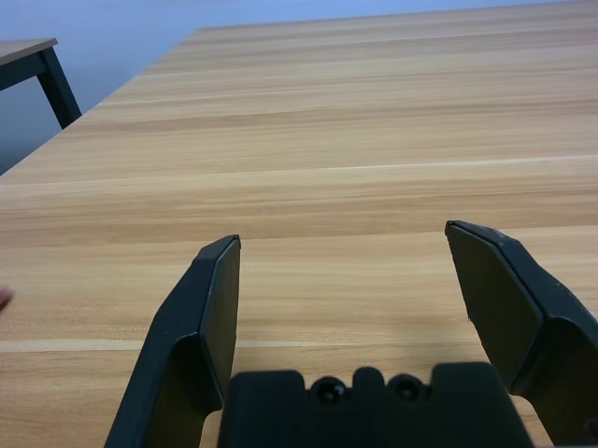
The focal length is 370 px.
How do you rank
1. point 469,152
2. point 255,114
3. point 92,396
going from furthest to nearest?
point 255,114, point 469,152, point 92,396

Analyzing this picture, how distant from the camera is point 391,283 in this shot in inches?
7.46

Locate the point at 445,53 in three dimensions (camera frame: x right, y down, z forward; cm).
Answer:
(20.2, -24.0, 50.8)

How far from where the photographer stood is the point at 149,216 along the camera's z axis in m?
0.252

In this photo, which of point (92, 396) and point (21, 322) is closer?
point (92, 396)

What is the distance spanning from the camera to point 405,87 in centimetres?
41.4

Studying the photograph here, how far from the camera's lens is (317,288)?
188 mm

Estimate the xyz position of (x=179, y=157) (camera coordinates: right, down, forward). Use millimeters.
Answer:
(-104, -60, 320)

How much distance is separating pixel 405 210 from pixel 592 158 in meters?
0.159

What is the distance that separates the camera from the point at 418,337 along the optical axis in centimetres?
16.2

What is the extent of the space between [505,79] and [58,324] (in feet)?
1.535

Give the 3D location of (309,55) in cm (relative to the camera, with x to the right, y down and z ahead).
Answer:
(1.6, -25.6, 55.1)

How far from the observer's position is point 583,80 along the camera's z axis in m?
0.390

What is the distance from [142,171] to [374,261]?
0.210m

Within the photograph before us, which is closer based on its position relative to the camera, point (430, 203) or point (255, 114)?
point (430, 203)

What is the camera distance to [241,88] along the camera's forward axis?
1.495ft

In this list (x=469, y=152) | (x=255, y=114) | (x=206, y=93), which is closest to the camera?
(x=469, y=152)

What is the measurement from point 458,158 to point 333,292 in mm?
166

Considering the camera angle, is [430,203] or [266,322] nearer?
[266,322]

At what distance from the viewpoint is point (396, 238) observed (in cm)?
21.6

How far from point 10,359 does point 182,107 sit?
316 mm

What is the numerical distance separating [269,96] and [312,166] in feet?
0.575

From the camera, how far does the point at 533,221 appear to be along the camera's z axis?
21.9 cm
